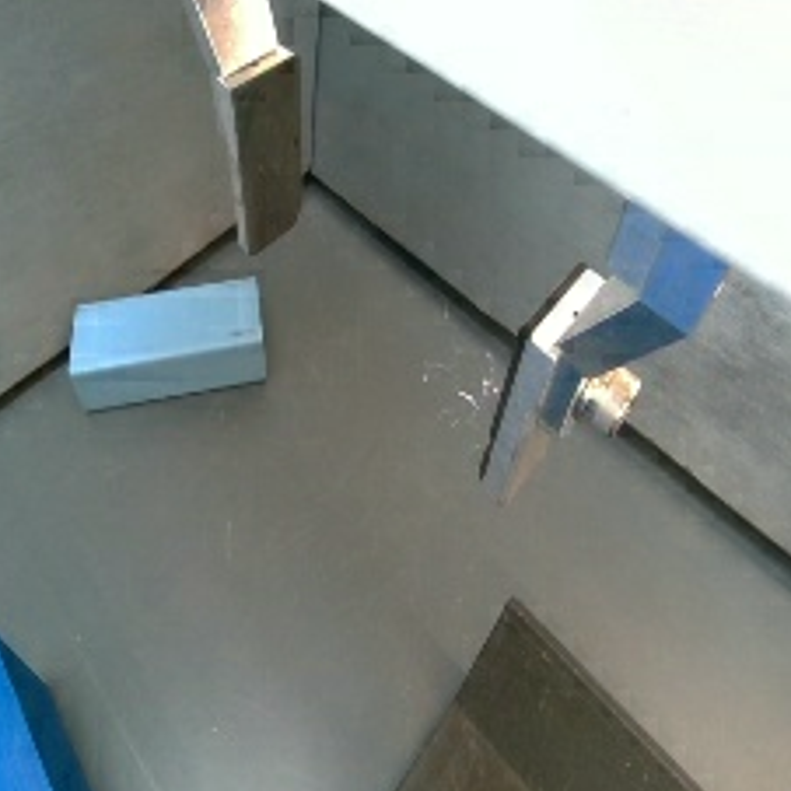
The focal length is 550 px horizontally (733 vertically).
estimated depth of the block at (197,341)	29 cm
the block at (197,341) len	10 cm
